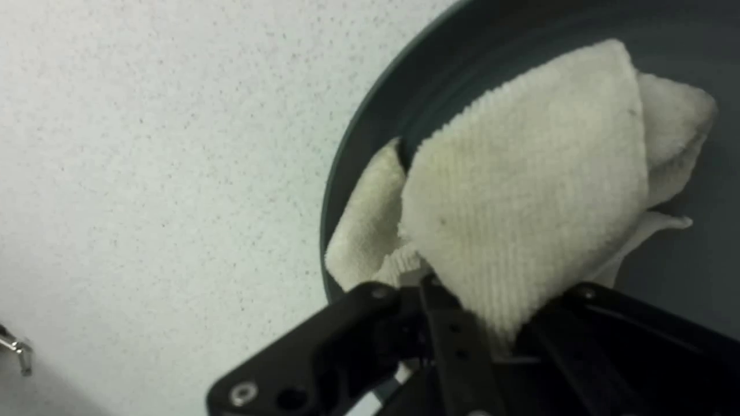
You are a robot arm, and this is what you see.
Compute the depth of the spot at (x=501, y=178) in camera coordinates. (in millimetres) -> ~120 millimetres.
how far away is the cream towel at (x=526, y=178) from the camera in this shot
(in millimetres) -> ~118 millimetres.
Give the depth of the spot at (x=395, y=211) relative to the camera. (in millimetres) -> ~176 millimetres.
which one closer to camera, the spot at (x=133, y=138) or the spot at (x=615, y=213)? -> The spot at (x=615, y=213).
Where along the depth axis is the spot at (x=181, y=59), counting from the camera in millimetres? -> ~227 millimetres.
